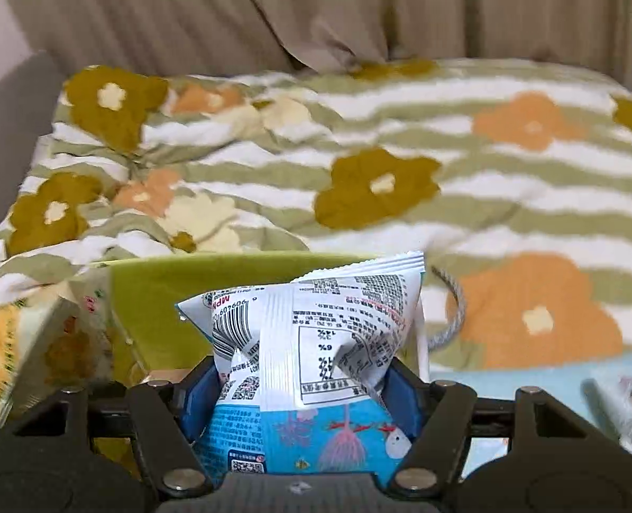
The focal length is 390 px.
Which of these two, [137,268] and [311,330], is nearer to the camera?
[311,330]

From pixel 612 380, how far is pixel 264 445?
0.913 ft

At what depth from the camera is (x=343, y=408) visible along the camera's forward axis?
0.330 feet

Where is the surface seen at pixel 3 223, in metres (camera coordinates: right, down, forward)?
(-0.780, -0.093, 0.758)

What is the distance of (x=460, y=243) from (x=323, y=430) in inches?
21.83

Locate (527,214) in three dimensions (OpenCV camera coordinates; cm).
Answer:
(37.2, -7.6, 62.0)

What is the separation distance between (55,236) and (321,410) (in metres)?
0.88

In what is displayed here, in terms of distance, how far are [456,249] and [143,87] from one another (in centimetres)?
86.1

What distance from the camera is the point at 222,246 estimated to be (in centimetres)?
68.2

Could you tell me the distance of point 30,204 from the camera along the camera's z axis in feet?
2.61

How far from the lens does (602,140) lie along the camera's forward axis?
682mm

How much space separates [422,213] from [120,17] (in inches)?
46.69

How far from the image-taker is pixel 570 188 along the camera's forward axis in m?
0.63

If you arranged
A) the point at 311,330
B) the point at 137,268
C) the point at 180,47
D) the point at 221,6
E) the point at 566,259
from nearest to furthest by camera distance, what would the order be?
the point at 311,330 < the point at 137,268 < the point at 566,259 < the point at 221,6 < the point at 180,47

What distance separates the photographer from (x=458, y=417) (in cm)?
7.7

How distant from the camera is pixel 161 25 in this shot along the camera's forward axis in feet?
3.54

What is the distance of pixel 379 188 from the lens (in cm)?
72.0

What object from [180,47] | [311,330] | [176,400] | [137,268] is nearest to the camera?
[176,400]

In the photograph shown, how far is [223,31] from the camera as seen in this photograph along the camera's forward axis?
110.7 centimetres

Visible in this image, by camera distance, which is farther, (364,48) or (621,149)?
(364,48)

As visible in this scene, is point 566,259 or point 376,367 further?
point 566,259

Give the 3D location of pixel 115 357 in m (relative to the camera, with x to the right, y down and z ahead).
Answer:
(-0.166, 0.083, 0.288)

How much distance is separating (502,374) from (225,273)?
0.24m
